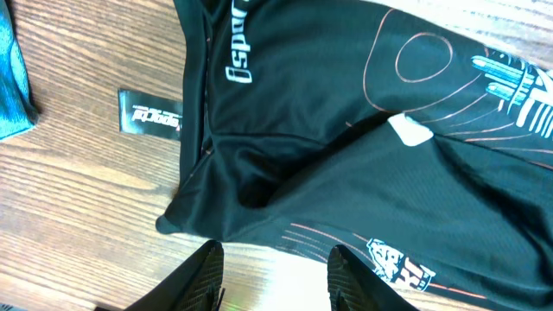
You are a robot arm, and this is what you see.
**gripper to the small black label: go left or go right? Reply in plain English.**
The side of the gripper that the small black label is on is the left.

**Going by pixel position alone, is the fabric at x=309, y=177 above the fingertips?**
Yes.

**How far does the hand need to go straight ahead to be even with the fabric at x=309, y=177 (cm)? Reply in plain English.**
Counting only the direction the gripper points, the fabric at x=309, y=177 is ahead of the jaw tips by 8.4 centimetres.

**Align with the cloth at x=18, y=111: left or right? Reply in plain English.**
To center on the cloth at x=18, y=111, the arm must translate left.

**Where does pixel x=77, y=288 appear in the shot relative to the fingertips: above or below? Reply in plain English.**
In the shot, pixel x=77, y=288 is below the fingertips.

